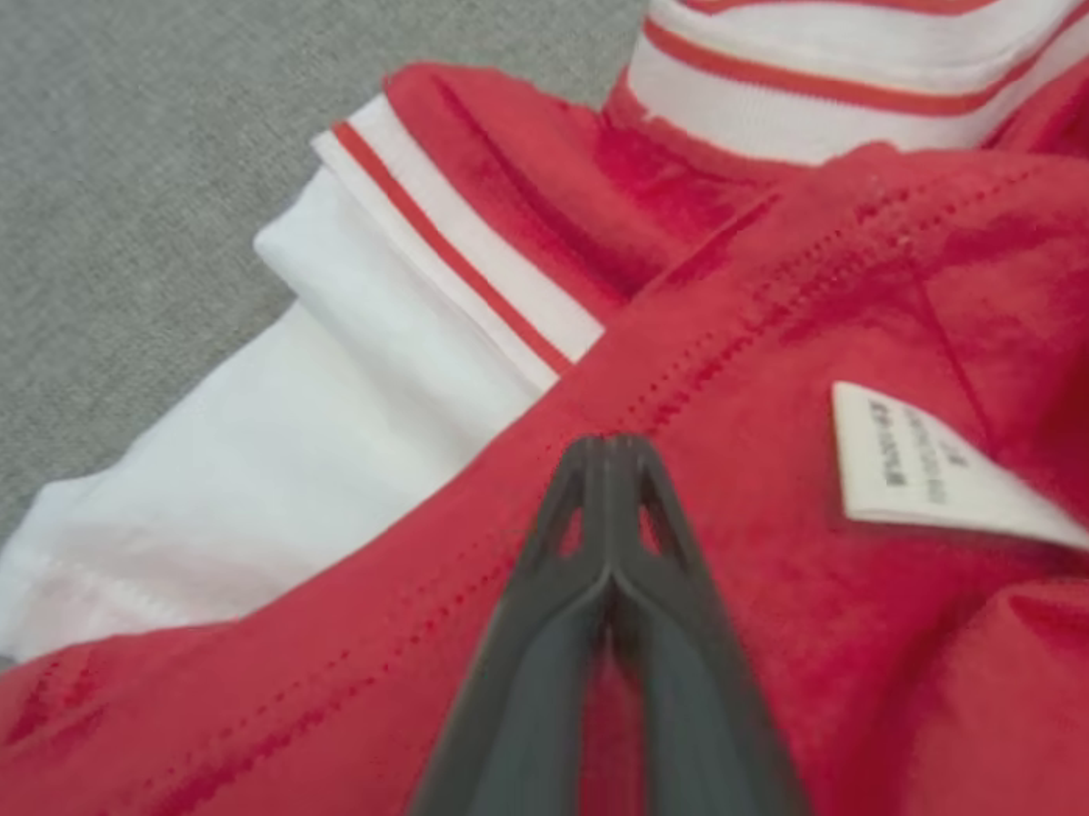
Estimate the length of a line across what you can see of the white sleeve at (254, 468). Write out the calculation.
True span ≈ 7.1 cm
Endpoints: (96, 637), (428, 284)
Apparent span = √((428 − 96)² + (637 − 284)²) = 485 px
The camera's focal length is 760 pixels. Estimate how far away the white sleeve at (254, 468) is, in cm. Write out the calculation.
Distance = focal length × true span ÷ apparent span = 760 × 7.1 ÷ 485 = 11.1 cm
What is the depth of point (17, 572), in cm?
10.9
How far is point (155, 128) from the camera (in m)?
0.147
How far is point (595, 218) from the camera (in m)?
0.121
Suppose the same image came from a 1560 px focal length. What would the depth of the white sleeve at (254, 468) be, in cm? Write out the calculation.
Distance = focal length × true span ÷ apparent span = 1560 × 7.1 ÷ 485 = 22.8 cm
